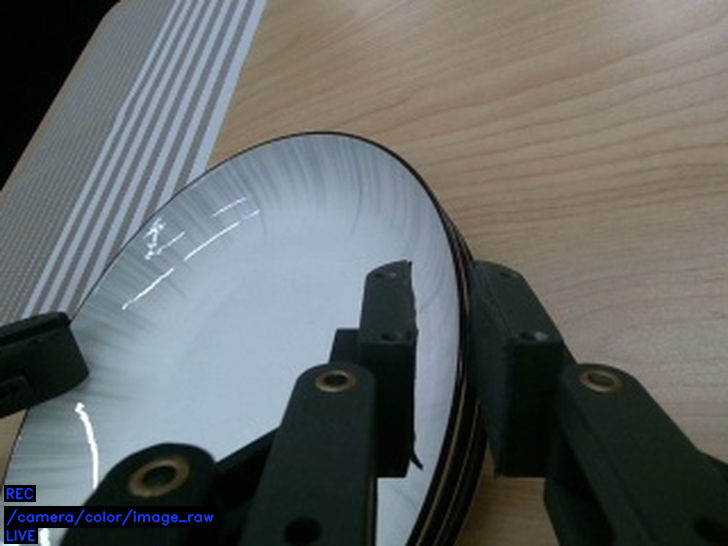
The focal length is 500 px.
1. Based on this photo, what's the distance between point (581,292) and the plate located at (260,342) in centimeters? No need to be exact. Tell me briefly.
12cm or so.
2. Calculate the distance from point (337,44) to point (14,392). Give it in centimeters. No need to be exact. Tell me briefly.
Roughly 24cm.
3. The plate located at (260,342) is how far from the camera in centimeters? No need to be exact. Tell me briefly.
The plate located at (260,342) sits about 19cm away.
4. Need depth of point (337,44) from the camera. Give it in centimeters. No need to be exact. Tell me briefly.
I'd estimate 30cm.
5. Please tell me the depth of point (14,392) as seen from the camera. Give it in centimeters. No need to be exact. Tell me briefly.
About 19cm from the camera.
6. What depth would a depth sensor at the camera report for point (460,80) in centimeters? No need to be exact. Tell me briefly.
It's about 22cm away.
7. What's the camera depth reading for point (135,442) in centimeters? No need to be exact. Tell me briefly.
About 20cm from the camera.
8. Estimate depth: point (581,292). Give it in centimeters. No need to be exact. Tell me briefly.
I'd estimate 15cm.
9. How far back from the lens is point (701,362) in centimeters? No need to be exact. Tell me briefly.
The depth is 12cm.
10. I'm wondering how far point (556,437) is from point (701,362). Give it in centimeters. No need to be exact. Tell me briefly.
Best guess: 8cm.
